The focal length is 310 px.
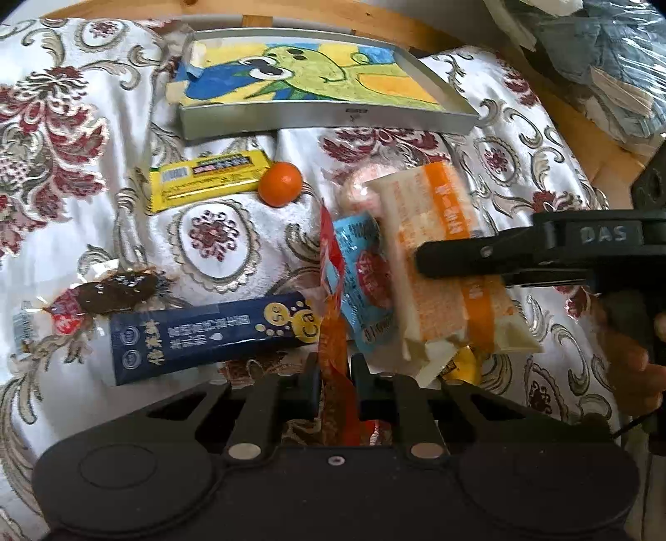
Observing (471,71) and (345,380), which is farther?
(471,71)

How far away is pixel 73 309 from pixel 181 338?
7.5cm

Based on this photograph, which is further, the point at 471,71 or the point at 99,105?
the point at 471,71

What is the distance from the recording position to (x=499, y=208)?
0.324 m

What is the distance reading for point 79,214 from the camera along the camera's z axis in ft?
0.512

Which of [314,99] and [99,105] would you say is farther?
[314,99]

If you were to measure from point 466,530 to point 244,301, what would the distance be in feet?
0.575

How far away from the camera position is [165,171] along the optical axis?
0.748ft

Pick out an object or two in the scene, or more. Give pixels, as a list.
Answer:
- thin red-orange sachet (333,354)
- bedspread (63,104)

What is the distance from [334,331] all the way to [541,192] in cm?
34.0

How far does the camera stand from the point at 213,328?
174 millimetres

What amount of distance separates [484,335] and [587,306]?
9.29 inches

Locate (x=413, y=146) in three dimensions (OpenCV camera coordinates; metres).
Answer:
(0.083, -0.154, 0.310)

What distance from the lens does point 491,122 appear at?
0.365 m

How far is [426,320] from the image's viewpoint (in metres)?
0.154

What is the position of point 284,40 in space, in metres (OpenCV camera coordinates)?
(-0.081, -0.386, 0.368)

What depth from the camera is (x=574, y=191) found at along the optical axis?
0.289m

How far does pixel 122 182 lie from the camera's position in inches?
6.98
